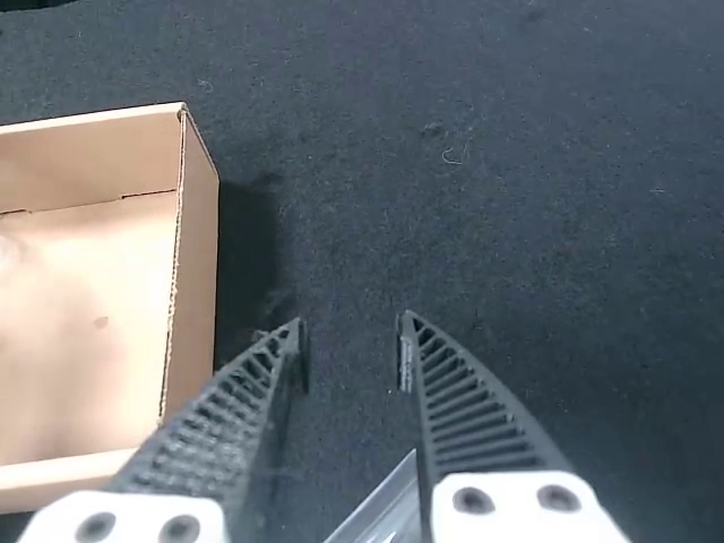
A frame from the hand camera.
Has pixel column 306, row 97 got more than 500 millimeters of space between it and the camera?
No
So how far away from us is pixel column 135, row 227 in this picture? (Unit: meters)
Pixel column 135, row 227 lies at roughly 0.253 meters from the camera.
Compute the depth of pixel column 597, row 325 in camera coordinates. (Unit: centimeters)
Relative to the camera, pixel column 597, row 325 sits at a depth of 20.6 centimeters.
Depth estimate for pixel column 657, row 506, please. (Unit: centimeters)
From the viewpoint of this photo, pixel column 657, row 506 is 17.2 centimeters away.
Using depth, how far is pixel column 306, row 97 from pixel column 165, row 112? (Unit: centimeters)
From pixel column 306, row 97 to pixel column 165, row 112 it is 9.0 centimeters.
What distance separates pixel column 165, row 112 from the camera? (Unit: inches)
Along the camera's viewing axis, pixel column 165, row 112 is 8.7 inches out.
